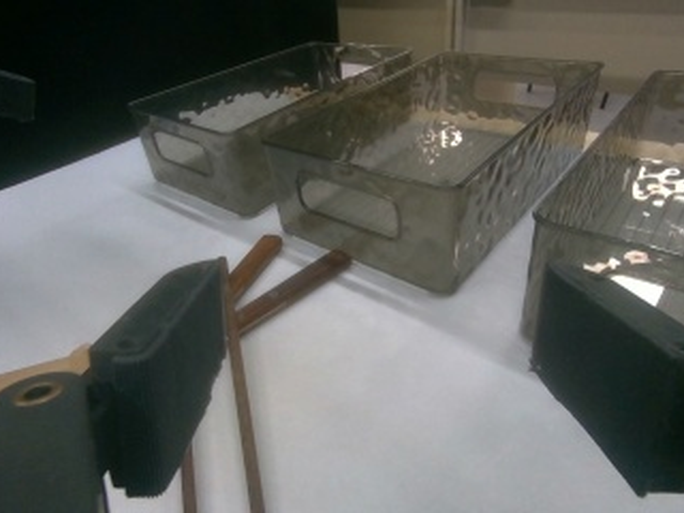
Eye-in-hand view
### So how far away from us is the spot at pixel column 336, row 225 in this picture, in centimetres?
31.7 cm

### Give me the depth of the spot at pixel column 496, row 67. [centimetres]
45.8 cm

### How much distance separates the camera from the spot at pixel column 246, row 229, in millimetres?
378 mm

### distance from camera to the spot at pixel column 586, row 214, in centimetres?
30.4 cm

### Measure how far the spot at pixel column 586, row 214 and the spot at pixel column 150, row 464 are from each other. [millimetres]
308 mm

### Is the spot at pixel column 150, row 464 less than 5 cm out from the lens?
No

